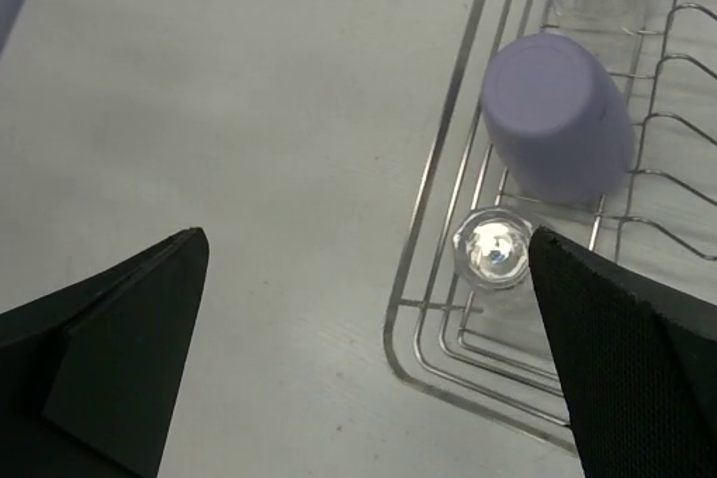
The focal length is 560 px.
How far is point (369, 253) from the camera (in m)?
0.414
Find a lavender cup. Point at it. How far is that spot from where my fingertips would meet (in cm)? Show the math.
Where the fingertips would meet: at (364, 230), depth: about 14.9 cm
Lavender cup: at (560, 127), depth: about 24.8 cm
Ahead = object depth - fingertip depth = 24.8 - 14.9 = 9.9 cm
Right of the fingertips: about 8.7 cm
Down from the fingertips: about -3.4 cm
Total distance = sqrt(ahead^2 + right^2 + down^2) = sqrt(9.9^2 + 8.7^2 + (-3.4)^2) = 13.6 cm
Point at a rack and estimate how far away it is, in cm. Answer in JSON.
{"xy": [706, 217], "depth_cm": 32.9}
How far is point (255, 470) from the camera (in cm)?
41.0
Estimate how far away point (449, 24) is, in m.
0.434
